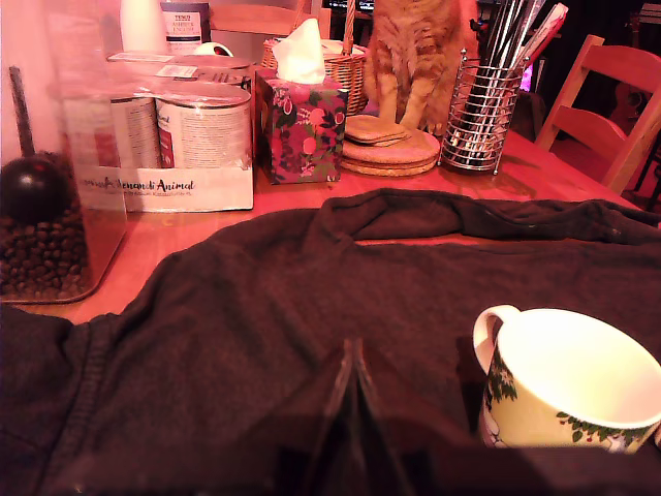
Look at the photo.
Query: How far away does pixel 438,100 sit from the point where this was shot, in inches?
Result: Approx. 31.0 in
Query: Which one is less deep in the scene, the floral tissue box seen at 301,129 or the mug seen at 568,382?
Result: The mug
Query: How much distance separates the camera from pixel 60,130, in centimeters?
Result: Approx. 32.2 cm
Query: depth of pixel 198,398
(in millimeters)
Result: Approx. 296 mm
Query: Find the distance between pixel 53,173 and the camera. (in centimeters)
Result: Approx. 31.9 cm
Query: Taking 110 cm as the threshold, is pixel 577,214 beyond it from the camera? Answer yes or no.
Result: No
